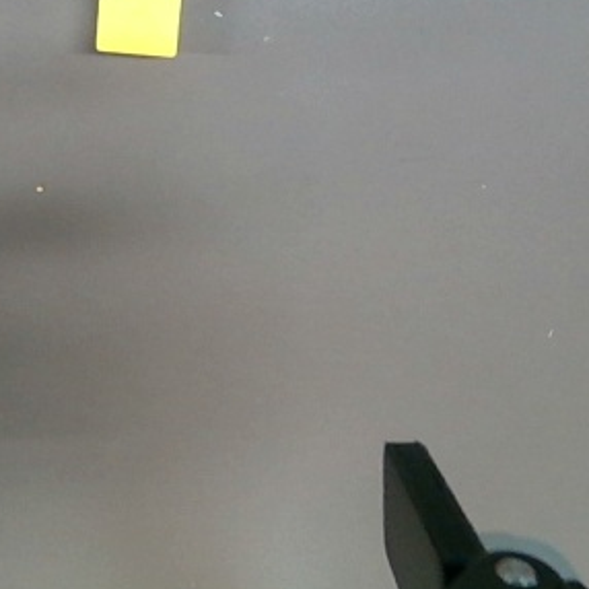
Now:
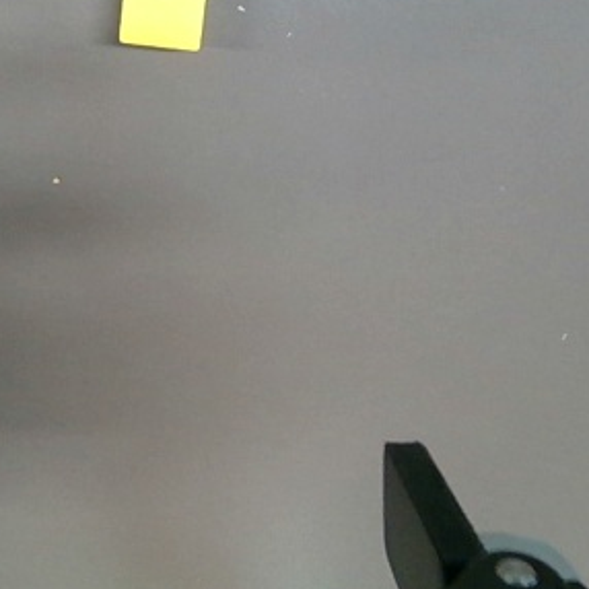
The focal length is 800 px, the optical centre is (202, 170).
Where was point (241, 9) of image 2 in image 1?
[218, 14]
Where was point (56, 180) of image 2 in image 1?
[40, 188]
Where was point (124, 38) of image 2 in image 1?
[101, 46]
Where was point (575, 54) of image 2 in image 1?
[552, 51]
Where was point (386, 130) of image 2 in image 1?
[365, 131]
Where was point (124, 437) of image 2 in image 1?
[114, 442]
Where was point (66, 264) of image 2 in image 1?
[52, 271]
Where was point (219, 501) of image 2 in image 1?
[210, 504]
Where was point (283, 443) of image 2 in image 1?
[272, 445]
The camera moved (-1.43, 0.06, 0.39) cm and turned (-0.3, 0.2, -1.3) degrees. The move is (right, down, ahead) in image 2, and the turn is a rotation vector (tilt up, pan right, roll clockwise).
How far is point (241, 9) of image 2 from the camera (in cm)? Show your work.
Match in image 1: (218, 14)
Lens distortion: small
Without the rotation = (218, 14) rotated by (0.3, -0.2, 1.3) degrees = (219, 10)
Parallax in x = 219 - 241 = -22 px
Pixels from centre = 219 - 202 = 17 px
Depth = (focal length * move right - pixels from centre * move ahead) / parallax = (800 * (-1.43) - 17 * 0.39) / (-22) = (-1144 - 6.63) / (-22) = -1150.63 / (-22) = 52.3 cm
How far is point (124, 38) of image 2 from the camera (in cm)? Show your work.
Match in image 1: (101, 46)
Lens distortion: small
Without the rotation = (101, 46) rotated by (0.3, -0.2, 1.3) degrees = (101, 39)
Parallax in x = 101 - 124 = -23 px
Pixels from centre = 101 - 202 = -101 px
Depth = (focal length * move right - pixels from centre * move ahead) / parallax = (800 * (-1.43) - (-101) * 0.39) / (-23) = (-1144 - (-39.39)) / (-23) = -1104.61 / (-23) = 48.0 cm
